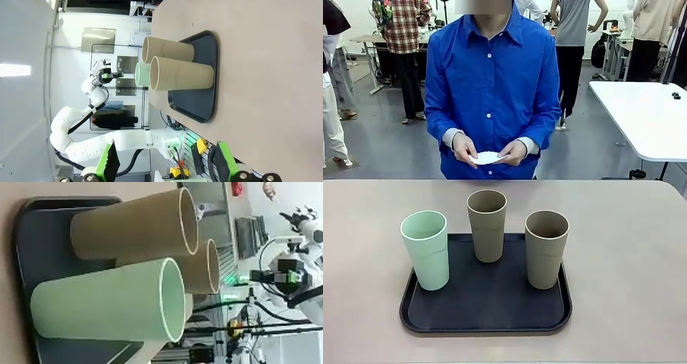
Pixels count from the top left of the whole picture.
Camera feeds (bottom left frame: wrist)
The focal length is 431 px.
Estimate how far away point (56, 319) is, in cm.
45.7
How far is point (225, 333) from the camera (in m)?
2.636
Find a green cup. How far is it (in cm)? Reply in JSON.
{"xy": [109, 301], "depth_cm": 42.3}
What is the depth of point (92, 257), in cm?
57.3
